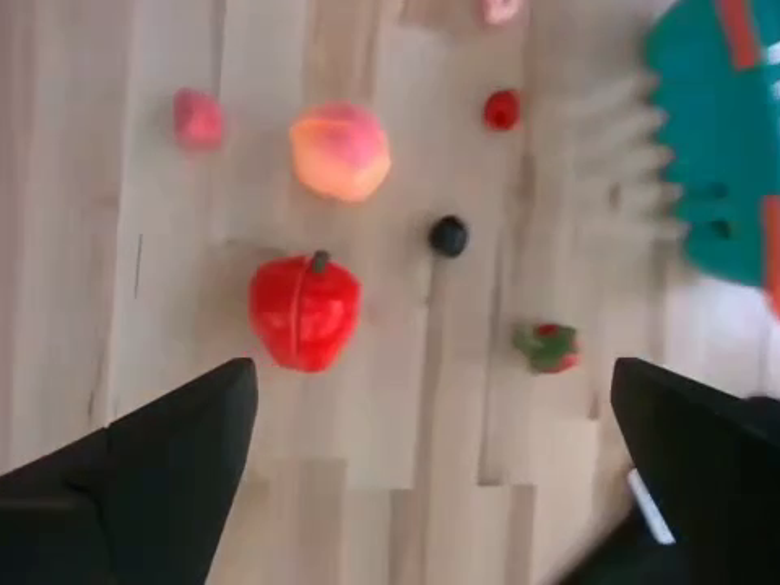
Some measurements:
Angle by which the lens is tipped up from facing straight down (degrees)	14°
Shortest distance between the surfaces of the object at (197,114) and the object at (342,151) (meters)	0.038 metres
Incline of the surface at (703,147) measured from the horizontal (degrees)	77°
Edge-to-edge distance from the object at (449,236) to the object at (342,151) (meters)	0.044 metres
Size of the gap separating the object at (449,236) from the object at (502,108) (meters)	0.064 metres
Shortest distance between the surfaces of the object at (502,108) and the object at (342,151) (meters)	0.076 metres
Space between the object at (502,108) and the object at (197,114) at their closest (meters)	0.154 metres
